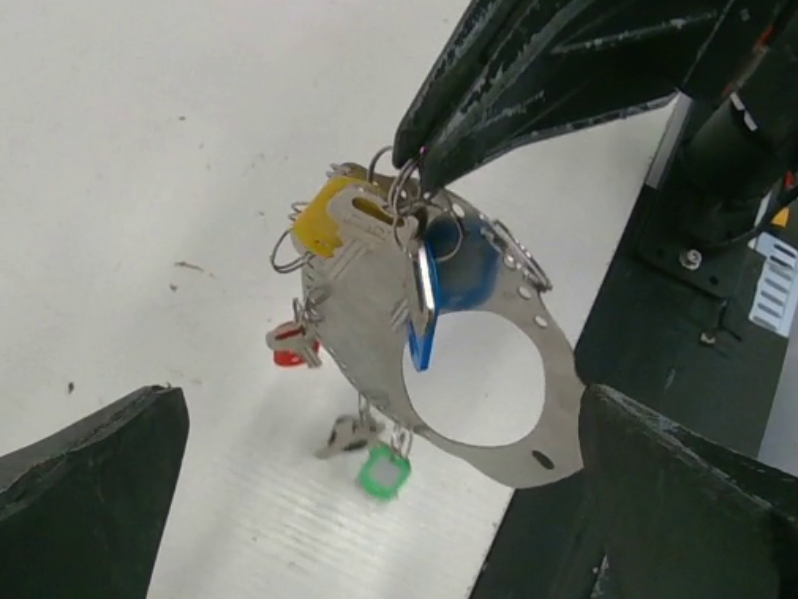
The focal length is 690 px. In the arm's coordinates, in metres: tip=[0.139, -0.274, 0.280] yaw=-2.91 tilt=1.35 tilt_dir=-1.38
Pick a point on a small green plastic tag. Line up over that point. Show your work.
Small green plastic tag: at (387, 468)
Spot straight below the gripper: (311, 556)
Gap right in the picture ≈ 0.040 m
Gap up in the picture ≈ 0.047 m
Picture right, in the arm's axes = (cos(yaw), sin(yaw)) = (cos(-2.91), sin(-2.91)) = (-0.973, -0.230)
Picture up, in the arm's axes = (-sin(yaw), cos(yaw)) = (0.230, -0.973)
Move = gap right × picture right + gap up × picture up = 0.040 × (-0.973, -0.230) + 0.047 × (0.230, -0.973) = (-0.028, -0.055) m
New position = tip + move = (0.139, -0.274) + (-0.028, -0.055) = (0.111, -0.329) m
Length of the move = √((-0.028)² + (-0.055)²) = 0.062 m
Lined up before moving (within 0.02 m)? 0.062 ≥ 0.02, so no
